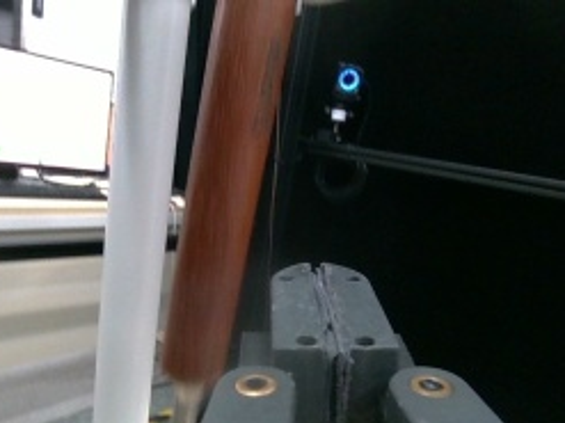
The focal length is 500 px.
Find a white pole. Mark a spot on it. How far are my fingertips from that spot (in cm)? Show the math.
Where the fingertips would meet: at (311, 307), depth: about 11.4 cm
White pole: at (133, 296), depth: about 14.9 cm
Ahead = object depth - fingertip depth = 14.9 - 11.4 = 3.5 cm
Right of the fingertips: about -5.0 cm
Down from the fingertips: about -0.1 cm
Total distance = sqrt(ahead^2 + right^2 + down^2) = sqrt(3.5^2 + (-5.0)^2 + (-0.1)^2) = 6.1 cm
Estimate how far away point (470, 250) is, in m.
1.218
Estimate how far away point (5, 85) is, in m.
1.447
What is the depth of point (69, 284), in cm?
154.1
